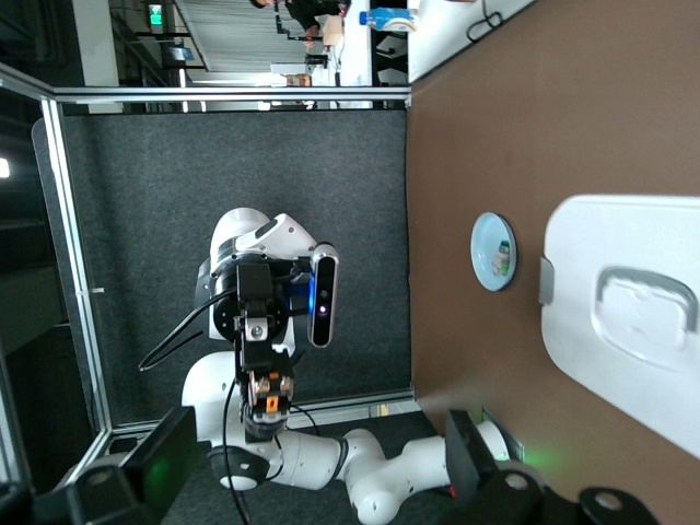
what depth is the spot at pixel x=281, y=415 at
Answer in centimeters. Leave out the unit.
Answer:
36.0
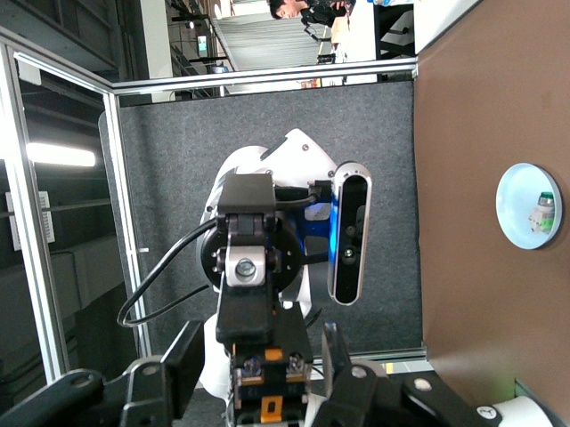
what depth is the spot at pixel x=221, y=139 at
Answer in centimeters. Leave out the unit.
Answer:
142.2
